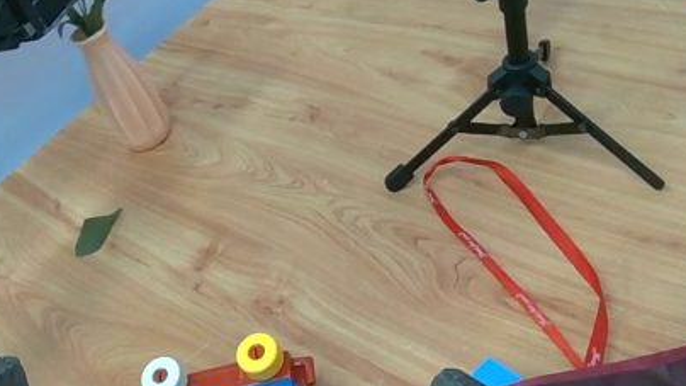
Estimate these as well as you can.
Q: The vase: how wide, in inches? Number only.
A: 2.0
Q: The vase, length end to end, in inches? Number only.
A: 4.8
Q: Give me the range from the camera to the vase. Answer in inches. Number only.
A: 27.1
